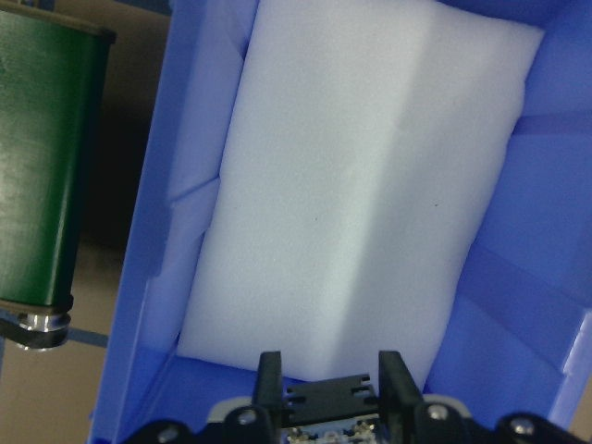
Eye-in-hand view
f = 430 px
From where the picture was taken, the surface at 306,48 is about 25.7 cm away.
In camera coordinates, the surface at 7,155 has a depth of 22.4 cm.
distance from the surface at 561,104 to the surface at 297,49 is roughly 15.0 cm
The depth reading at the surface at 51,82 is 21.8 cm.
